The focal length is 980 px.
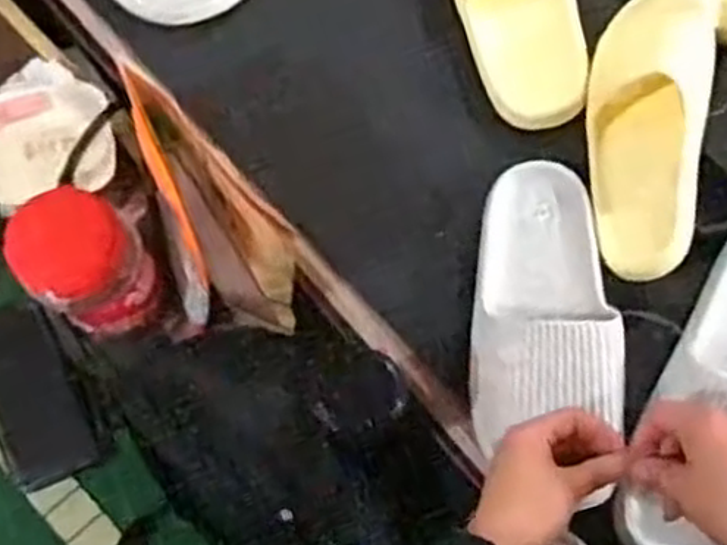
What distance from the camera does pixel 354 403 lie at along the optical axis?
802mm

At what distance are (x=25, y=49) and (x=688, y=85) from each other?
2.081ft

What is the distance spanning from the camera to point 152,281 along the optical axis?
2.793ft

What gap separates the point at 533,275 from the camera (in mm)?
740

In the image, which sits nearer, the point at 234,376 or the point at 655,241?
the point at 655,241

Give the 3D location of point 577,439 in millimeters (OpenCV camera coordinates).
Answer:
(141, 110, 624)

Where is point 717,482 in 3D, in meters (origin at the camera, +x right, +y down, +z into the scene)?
(0.213, 0.126, 0.560)

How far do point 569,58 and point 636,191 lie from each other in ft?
0.462

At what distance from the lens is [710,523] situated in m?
0.561

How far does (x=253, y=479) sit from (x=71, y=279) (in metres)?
0.215

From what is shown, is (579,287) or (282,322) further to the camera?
(282,322)

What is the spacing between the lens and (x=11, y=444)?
2.843 feet

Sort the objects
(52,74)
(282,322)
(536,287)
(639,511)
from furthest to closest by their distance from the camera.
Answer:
(52,74)
(282,322)
(536,287)
(639,511)

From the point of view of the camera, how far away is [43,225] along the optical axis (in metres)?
0.801

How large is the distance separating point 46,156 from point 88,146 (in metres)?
0.036

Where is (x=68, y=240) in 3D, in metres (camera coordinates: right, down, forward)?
(-0.229, -0.023, 0.810)

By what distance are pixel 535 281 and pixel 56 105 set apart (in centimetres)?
45.5

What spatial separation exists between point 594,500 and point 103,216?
44.7cm

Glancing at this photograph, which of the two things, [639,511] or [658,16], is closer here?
[639,511]

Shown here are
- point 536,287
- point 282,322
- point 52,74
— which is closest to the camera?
point 536,287

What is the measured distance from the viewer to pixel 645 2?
785mm

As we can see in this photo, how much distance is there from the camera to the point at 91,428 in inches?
33.77

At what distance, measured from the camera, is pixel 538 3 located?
2.686 feet
